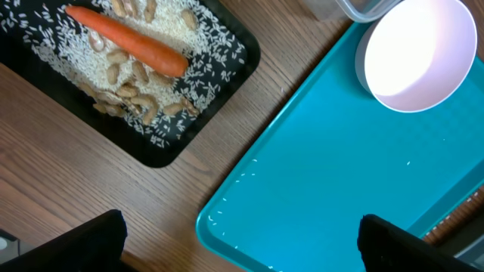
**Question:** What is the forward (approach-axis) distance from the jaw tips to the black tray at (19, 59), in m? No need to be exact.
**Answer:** ~0.20 meters.

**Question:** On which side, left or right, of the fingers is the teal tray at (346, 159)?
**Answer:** Right.

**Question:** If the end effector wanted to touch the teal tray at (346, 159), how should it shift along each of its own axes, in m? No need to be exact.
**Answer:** Right: 0.14 meters, down: 0.11 meters, forward: 0.22 meters.

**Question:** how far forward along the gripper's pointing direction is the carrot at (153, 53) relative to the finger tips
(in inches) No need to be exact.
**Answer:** ~8 inches.

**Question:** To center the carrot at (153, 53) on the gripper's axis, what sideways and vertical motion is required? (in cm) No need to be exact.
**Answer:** Left: 9 centimeters, up: 4 centimeters.

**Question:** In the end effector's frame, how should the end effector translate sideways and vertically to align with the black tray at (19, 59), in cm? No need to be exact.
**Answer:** Left: 24 centimeters, up: 3 centimeters.

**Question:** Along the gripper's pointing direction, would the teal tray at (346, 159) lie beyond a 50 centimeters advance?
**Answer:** No.

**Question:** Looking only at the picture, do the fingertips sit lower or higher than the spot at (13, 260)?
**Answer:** Higher.

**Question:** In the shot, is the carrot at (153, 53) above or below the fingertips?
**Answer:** Above.

